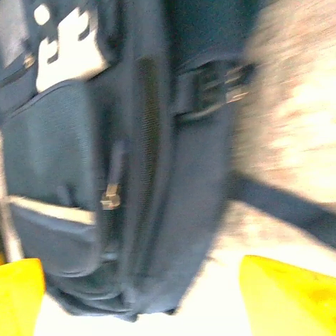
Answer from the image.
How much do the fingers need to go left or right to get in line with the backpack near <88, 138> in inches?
Left: 1.7 inches
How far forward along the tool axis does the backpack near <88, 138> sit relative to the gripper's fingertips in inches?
5.6 inches
